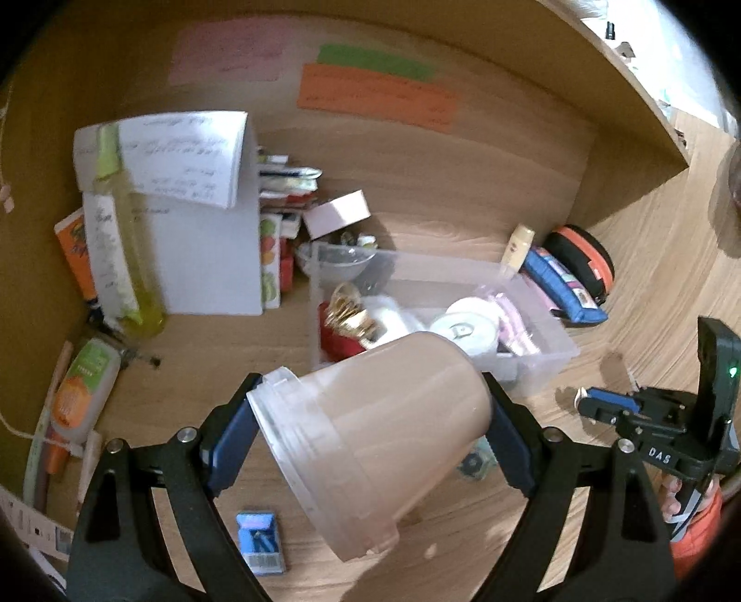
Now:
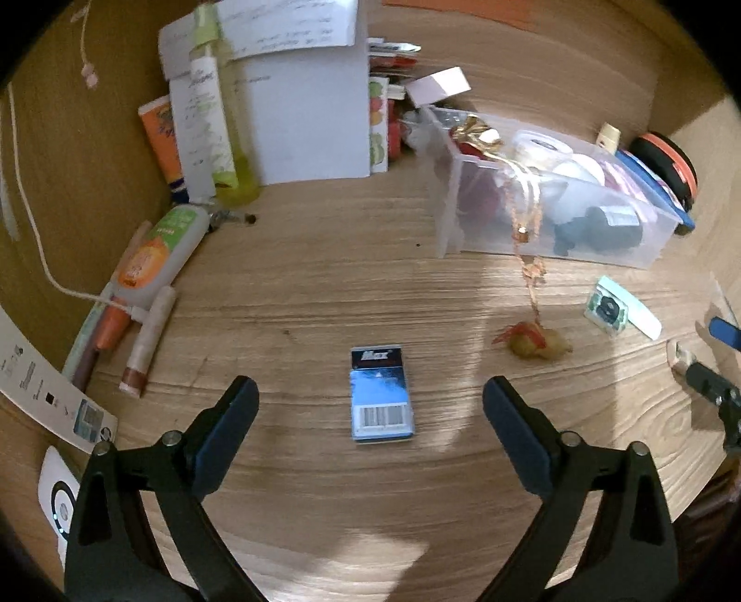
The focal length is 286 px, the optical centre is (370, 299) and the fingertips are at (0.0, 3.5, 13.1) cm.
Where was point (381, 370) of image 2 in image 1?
[259, 530]
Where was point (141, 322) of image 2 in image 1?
[79, 458]
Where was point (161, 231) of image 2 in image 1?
[82, 371]
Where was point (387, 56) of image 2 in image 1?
[278, 197]
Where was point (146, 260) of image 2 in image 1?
[73, 400]
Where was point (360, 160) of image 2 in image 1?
[252, 299]
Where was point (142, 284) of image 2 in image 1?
[74, 424]
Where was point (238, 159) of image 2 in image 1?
[142, 297]
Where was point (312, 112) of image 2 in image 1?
[207, 252]
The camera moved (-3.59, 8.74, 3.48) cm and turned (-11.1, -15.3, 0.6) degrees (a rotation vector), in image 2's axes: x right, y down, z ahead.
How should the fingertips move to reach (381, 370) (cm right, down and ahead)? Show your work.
Same point in image 1: (259, 530)
Lens distortion: too large to triangulate
Depth ≈ 13.4 cm
Right of the camera = (x − centre x) × depth / focal length = (381 − 370) × 13.4 / 286 = 0.5 cm
Down from the camera = (y − centre y) × depth / focal length = (370 − 299) × 13.4 / 286 = 3.3 cm
Offset = (right, down, depth) − fingertips = (0.5, 3.3, 13.4) − (0.0, 3.5, 13.1) = (0.5, -0.2, 0.3) cm
Would closing now pinch that exact spot? yes
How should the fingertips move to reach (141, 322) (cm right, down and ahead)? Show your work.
Same point in image 1: (79, 458)
Lens distortion: too large to triangulate
Depth ≈ 15.5 cm
Right of the camera ≈ -16.3 cm
Down from the camera ≈ 1.7 cm
Offset = (right, down, depth) − fingertips = (-16.3, 1.7, 15.5) − (0.0, 3.5, 13.1) = (-16.3, -1.8, 2.4) cm
Would closing now pinch that exact spot? no
